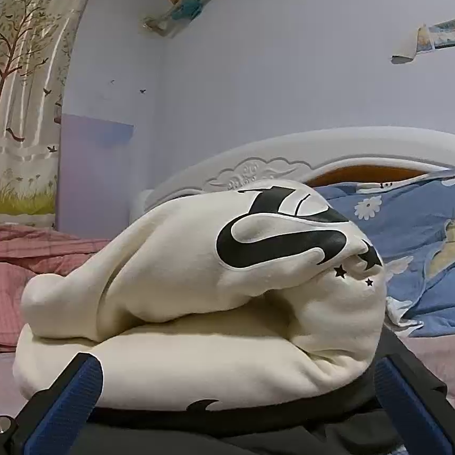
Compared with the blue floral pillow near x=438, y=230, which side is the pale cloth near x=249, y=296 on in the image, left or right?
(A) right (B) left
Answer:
(B)
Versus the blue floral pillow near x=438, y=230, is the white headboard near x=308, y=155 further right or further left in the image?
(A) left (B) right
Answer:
(A)
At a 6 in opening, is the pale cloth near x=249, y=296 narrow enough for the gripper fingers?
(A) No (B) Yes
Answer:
(B)
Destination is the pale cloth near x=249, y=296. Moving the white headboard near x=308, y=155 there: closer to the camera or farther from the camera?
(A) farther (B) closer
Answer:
(B)
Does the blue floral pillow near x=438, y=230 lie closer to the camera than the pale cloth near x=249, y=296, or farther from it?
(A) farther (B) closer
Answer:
(A)
